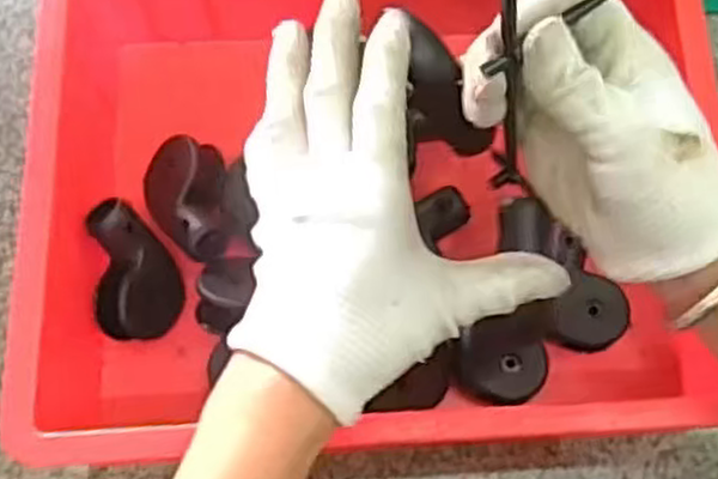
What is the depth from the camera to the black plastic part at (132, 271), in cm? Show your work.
Edges: (119, 198), (132, 340)
Physical size parallel to the image plane ≈ 7.5 cm
Size in pixels = √((132 - 119)² + (340 - 198)²) = 143 px
Focal length ≈ 900 px
Depth = focal length × physical size / size in pixels = 900 × 7.5 / 143 = 47.2 cm
